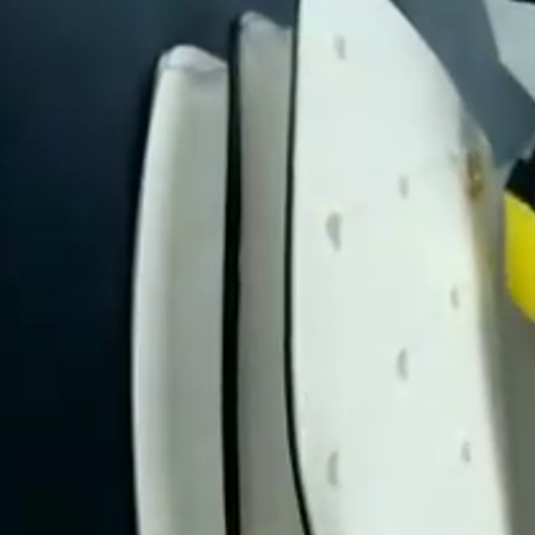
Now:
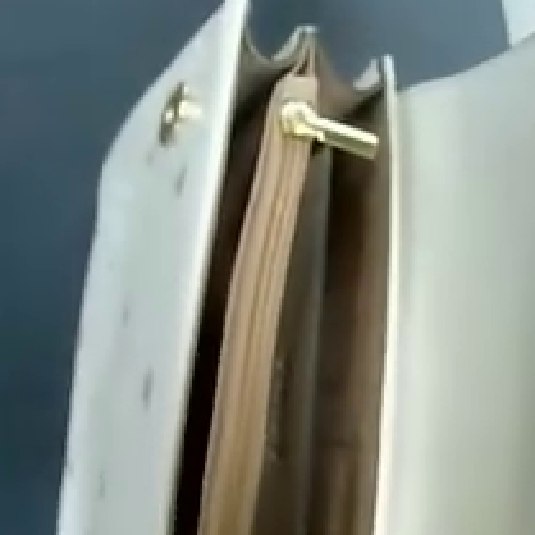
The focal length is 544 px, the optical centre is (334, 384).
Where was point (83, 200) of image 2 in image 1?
[211, 34]
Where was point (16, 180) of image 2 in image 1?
out of view
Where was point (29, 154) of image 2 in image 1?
out of view
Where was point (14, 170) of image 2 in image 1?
out of view
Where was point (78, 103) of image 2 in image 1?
out of view
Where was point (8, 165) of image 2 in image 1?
out of view
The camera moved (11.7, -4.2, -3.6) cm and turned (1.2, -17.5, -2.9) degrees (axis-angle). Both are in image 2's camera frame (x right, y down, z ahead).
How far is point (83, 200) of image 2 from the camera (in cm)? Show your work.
Same point in image 1: (211, 34)
Lens distortion: too large to triangulate
Depth by eye ≈ 19.9 cm
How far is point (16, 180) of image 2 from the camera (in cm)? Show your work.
Same point in image 1: out of view, so can't triangulate
Depth by eye ≈ 18.4 cm
